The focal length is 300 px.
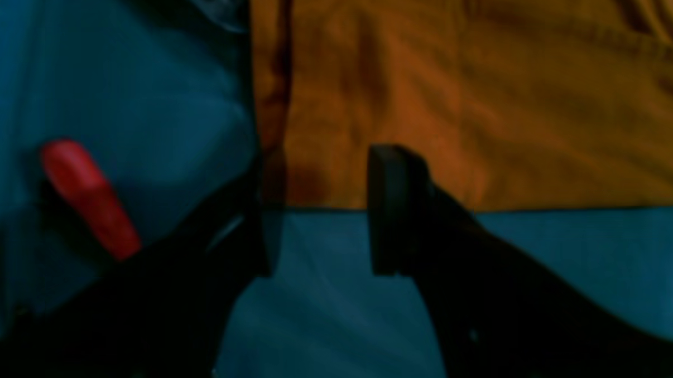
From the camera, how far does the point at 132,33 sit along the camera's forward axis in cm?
15.6

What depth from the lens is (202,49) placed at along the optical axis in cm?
15.7

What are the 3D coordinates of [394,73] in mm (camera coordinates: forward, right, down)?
(159, 30, -60)

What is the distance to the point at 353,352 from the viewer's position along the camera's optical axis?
0.523 ft

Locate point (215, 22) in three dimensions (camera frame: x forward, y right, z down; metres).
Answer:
(0.157, -0.062, -0.086)

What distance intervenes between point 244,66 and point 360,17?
0.211 ft

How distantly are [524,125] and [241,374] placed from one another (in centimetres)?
19.9

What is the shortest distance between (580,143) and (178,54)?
217mm

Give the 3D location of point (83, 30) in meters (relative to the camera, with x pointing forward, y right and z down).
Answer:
(0.154, -0.129, -0.081)

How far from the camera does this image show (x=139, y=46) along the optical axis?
0.511 ft

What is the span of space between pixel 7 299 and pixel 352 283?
17.0cm

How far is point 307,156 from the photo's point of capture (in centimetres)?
15.3

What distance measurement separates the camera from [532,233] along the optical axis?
6.39 inches

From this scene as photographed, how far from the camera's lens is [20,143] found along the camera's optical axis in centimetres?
14.7

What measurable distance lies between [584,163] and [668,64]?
7.3 cm

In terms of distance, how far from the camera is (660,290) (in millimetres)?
165

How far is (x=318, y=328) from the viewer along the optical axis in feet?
0.520

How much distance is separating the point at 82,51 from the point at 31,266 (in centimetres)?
11.1
